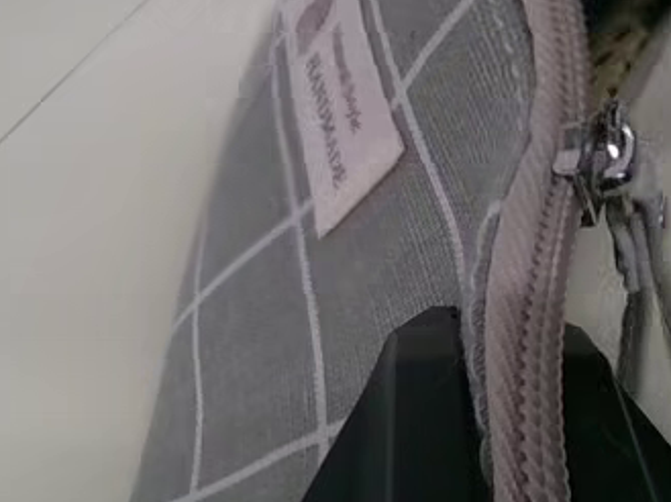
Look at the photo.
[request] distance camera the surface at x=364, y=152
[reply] about 0.13 metres
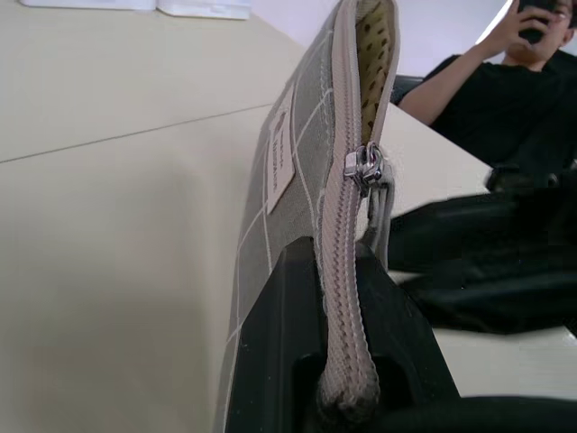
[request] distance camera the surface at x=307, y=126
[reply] about 0.11 metres
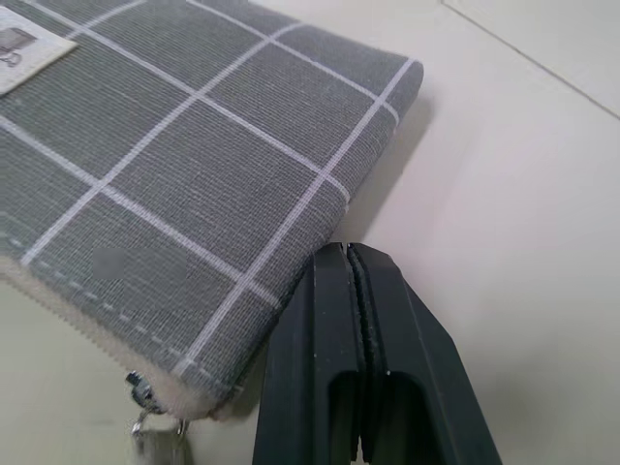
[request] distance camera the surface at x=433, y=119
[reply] about 0.14 metres
